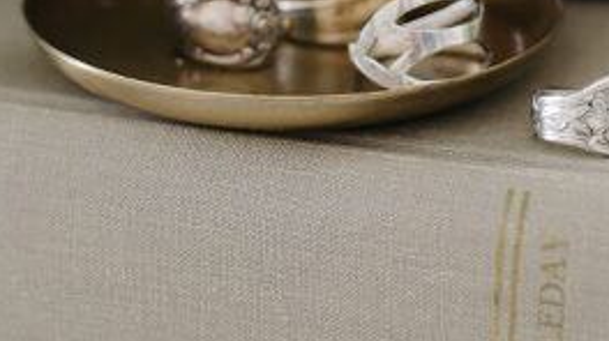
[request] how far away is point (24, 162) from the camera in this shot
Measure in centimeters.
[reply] Maybe 45.8 cm.
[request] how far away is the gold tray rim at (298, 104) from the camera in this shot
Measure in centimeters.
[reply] Maybe 44.3 cm.
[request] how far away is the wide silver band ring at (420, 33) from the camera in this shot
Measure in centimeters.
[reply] Maybe 45.9 cm.
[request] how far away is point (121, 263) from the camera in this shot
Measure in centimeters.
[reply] Maybe 45.4 cm.
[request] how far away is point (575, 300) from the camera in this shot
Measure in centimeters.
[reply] Maybe 43.8 cm.
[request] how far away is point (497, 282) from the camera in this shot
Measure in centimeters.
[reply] Maybe 44.0 cm.
